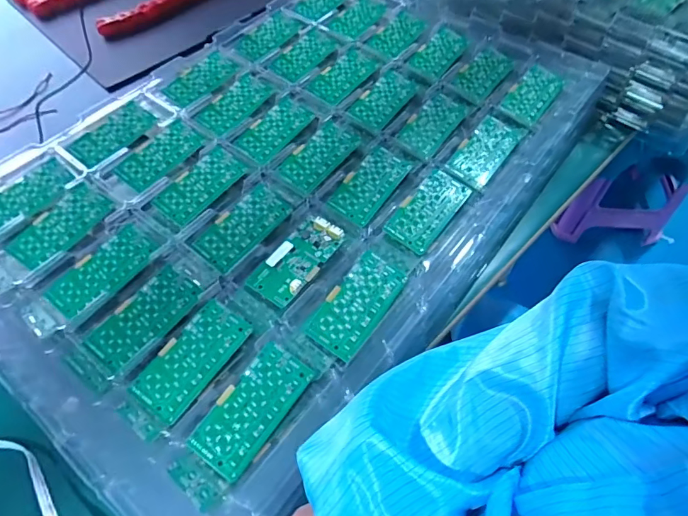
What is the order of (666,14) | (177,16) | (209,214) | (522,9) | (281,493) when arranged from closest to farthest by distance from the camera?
(281,493), (209,214), (666,14), (522,9), (177,16)

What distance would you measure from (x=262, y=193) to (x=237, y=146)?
80 millimetres

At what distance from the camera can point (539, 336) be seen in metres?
0.265

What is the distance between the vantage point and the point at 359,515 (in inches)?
9.55

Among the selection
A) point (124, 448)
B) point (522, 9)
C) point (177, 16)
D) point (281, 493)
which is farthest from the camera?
point (177, 16)

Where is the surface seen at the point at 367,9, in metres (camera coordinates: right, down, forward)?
(0.037, -0.367, 0.630)

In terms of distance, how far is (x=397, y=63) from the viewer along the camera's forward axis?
55.7 cm

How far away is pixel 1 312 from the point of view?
1.338ft

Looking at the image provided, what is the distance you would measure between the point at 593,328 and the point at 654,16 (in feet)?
1.630

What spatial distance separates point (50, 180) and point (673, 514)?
573 millimetres

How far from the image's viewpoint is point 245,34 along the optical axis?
2.002ft

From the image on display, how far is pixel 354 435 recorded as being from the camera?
0.259 metres

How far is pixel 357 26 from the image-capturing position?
609mm

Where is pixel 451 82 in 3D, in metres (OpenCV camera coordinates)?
(0.136, -0.221, 0.528)

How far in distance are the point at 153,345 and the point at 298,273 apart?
5.24 inches

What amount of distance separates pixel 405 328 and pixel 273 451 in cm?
14.1

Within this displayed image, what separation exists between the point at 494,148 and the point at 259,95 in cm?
29.2

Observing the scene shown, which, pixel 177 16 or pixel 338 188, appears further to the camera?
pixel 177 16

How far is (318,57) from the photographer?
0.576 m

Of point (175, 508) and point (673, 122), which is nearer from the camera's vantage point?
point (175, 508)

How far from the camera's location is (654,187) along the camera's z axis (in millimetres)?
1314

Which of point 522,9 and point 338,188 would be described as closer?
point 338,188

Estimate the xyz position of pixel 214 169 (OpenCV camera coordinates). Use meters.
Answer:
(-0.137, -0.095, 0.474)
